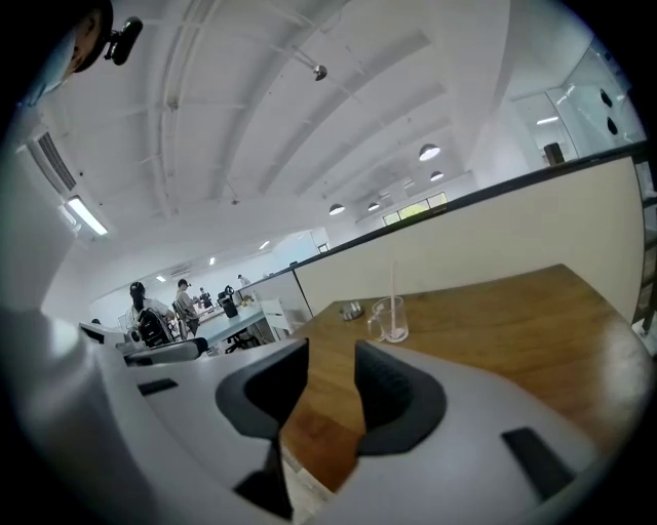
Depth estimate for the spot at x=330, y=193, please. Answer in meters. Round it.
5.54 meters
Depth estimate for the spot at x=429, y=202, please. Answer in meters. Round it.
4.73 meters
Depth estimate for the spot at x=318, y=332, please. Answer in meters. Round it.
0.58 meters
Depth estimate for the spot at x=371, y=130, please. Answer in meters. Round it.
3.14 meters
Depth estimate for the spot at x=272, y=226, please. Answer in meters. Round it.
4.38 meters
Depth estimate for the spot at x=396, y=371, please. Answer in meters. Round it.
0.06 meters
